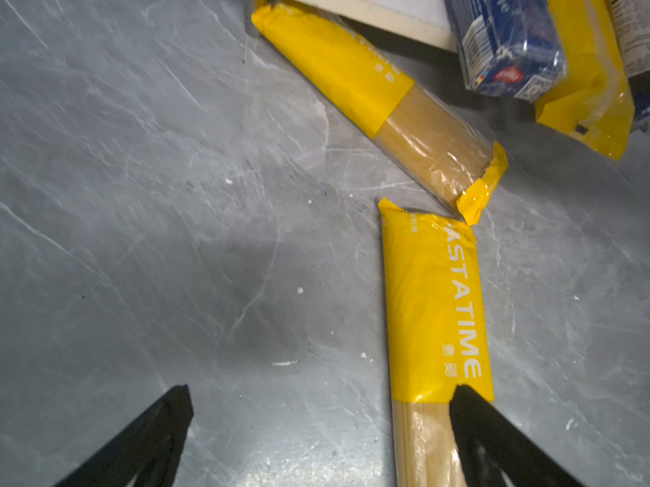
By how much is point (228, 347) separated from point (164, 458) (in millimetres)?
120

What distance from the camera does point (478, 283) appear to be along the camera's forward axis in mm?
230

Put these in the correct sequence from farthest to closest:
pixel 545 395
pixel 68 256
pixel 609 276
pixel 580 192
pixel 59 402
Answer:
pixel 580 192 → pixel 609 276 → pixel 545 395 → pixel 68 256 → pixel 59 402

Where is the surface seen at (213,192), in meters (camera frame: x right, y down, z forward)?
(-0.091, -0.038, 0.223)

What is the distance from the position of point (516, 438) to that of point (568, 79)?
274 mm

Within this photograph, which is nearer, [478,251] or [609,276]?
[478,251]

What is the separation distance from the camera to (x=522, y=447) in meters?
0.065

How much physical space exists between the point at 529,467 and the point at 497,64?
23.5 centimetres

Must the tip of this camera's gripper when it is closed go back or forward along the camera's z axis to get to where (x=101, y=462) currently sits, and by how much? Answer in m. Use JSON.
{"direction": "back", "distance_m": 0.032}

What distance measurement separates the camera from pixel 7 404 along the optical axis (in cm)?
16.0

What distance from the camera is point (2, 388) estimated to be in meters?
0.162

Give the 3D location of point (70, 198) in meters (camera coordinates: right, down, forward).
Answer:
(-0.185, -0.031, 0.198)

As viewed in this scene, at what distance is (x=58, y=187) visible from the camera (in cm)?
19.8

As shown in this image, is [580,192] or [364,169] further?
[580,192]

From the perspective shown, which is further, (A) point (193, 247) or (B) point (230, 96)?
(B) point (230, 96)

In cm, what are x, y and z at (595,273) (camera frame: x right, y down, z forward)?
(29.2, 3.1, 29.6)

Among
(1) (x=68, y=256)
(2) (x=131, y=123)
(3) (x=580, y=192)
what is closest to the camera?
(1) (x=68, y=256)

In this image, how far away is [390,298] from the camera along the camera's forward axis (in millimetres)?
222

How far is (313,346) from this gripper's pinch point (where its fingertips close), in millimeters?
119

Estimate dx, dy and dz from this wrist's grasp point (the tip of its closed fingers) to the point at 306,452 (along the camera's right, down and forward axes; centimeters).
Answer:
(-1.1, 8.6, 9.7)

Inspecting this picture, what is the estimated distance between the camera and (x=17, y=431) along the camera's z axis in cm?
15.9

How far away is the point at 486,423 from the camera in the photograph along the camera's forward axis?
7.5cm

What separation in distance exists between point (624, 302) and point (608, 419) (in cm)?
11.8

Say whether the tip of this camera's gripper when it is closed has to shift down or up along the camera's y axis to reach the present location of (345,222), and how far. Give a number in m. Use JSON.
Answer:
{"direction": "up", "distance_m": 0.069}

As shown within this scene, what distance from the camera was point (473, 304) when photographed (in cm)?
22.0

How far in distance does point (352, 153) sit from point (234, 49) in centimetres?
14.7

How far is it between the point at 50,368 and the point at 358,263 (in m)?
0.220
